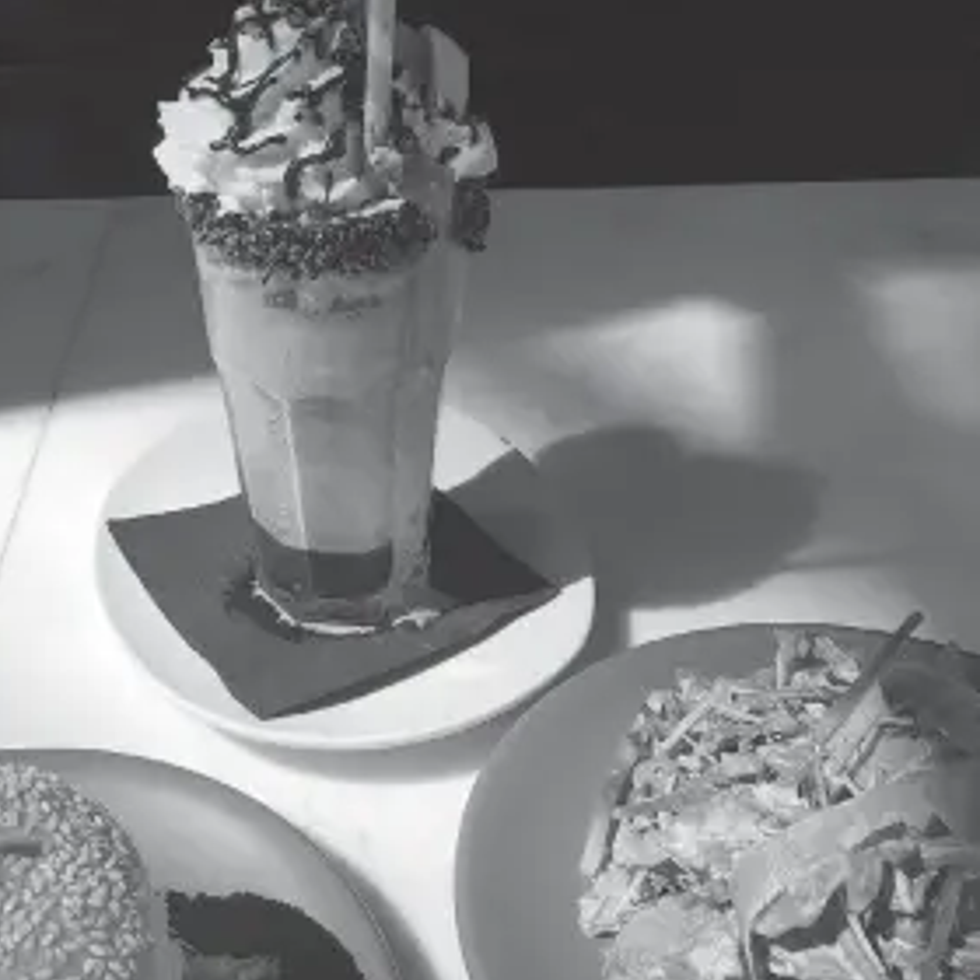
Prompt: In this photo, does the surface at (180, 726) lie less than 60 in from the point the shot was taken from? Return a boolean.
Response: True

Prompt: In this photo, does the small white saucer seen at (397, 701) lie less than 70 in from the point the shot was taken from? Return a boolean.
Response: True

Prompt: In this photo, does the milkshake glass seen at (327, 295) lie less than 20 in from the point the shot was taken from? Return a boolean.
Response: False

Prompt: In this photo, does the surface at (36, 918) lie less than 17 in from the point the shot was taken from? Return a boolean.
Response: False

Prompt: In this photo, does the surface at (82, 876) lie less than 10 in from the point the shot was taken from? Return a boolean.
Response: False

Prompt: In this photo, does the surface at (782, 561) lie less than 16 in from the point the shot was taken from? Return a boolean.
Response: False

